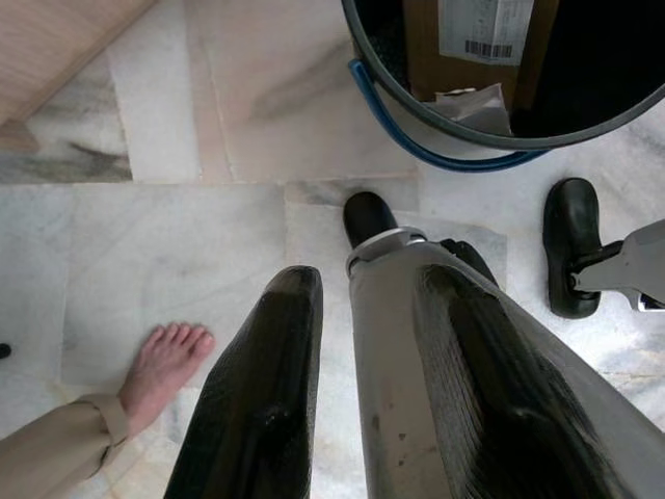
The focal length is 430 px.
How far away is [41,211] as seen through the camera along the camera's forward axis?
671mm

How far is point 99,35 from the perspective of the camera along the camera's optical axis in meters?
0.55

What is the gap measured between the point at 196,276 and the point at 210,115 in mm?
245

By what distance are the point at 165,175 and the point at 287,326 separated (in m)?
0.64

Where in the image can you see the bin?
[416,119]

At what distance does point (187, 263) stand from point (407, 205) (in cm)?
34.9

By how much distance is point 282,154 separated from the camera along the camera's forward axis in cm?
62.8

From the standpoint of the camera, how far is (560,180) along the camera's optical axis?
1.991 ft

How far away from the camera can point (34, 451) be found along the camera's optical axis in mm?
444

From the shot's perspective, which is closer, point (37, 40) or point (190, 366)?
point (37, 40)

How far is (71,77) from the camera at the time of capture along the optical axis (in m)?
0.61

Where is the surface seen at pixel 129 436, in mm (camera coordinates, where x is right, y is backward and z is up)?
(-308, -624, -282)

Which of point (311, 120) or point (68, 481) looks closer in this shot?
point (68, 481)

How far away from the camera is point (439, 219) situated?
618 millimetres

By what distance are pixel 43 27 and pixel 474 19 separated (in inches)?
18.58

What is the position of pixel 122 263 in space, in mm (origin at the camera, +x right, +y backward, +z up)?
(-339, -666, -26)

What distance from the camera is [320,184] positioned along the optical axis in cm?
62.7
